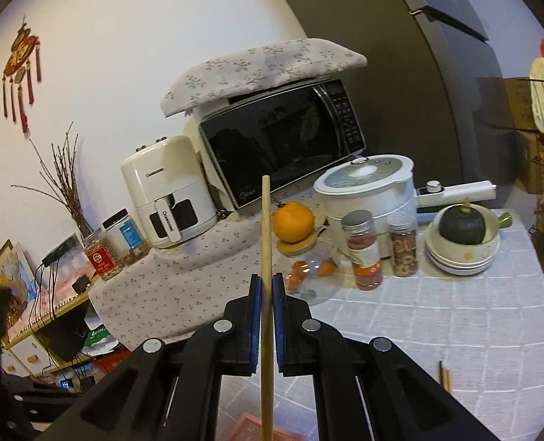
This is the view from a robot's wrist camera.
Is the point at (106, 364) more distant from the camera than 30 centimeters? yes
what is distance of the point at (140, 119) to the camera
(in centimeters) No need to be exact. 70 centimeters.
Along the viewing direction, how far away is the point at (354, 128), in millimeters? Maybe 623 millimeters.
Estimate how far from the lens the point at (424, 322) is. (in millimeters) Roughly 274 millimeters.
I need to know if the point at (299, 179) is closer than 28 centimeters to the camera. no
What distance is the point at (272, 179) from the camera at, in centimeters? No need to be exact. Depth: 59 centimeters.
